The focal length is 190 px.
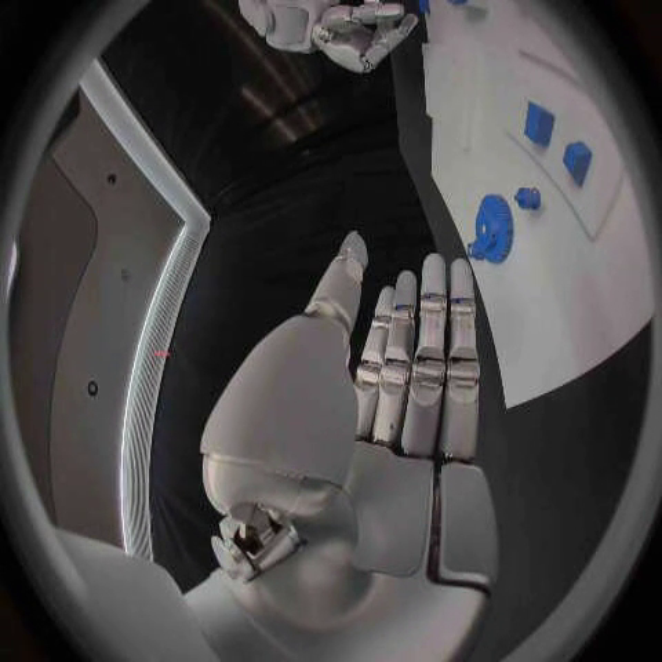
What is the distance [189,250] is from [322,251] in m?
1.21

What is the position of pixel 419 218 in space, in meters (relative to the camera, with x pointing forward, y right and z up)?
(0.783, 0.423, 0.437)

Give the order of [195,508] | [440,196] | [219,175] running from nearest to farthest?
[440,196] < [195,508] < [219,175]

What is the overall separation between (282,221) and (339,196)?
0.38 metres

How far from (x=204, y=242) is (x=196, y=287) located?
1.288ft

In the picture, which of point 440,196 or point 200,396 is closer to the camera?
point 440,196

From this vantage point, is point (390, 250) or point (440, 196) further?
point (390, 250)

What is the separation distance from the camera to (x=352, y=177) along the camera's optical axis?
3.217ft

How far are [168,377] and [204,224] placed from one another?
108.4cm

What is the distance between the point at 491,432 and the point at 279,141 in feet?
4.83

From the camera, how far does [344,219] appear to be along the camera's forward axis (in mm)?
912

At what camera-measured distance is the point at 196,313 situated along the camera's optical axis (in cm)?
111.0

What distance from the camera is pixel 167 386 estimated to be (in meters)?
1.04

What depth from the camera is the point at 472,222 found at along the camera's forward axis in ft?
0.69

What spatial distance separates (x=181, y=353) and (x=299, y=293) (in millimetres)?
983

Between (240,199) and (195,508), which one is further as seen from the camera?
(240,199)

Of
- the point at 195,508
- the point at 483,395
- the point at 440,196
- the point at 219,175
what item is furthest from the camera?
the point at 219,175

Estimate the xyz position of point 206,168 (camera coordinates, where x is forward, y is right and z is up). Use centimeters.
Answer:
(103.6, -98.6, 100.9)

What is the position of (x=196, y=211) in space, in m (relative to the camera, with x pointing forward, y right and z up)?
(1.247, -1.198, 0.839)

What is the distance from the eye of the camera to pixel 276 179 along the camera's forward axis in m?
1.17

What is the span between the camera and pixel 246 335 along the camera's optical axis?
0.92m

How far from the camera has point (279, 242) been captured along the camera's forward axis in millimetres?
1017

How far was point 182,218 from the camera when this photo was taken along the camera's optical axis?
1147 mm
